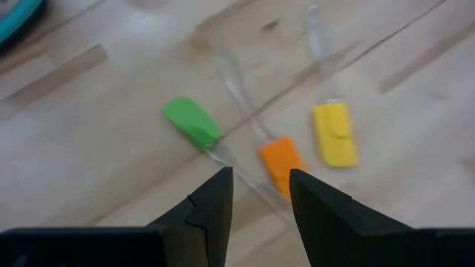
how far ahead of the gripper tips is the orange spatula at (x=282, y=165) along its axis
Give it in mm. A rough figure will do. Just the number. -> 122
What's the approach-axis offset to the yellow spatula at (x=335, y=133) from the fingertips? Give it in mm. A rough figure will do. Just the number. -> 139
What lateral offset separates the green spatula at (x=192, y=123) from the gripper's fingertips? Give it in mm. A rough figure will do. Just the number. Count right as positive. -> -60
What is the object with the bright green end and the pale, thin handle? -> It looks like a small spatula.
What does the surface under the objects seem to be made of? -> It seems to be made of wood.
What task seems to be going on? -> Picking up a utensil
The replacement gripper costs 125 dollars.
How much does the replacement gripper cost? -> The replacement gripper costs 125 dollars.
